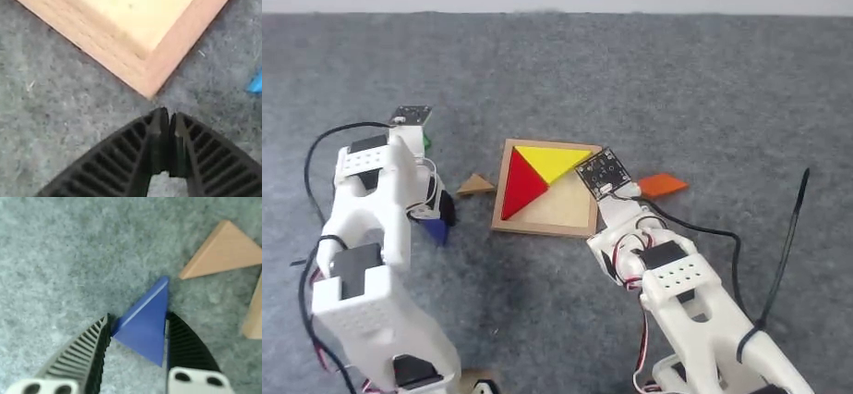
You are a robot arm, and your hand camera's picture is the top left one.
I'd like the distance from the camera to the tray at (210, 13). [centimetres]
14 cm
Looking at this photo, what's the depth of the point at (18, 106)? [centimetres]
15 cm
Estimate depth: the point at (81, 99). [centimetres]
15 cm
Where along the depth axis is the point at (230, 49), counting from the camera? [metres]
0.15 m
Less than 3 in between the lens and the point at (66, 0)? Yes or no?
no
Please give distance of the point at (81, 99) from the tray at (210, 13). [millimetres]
56 mm
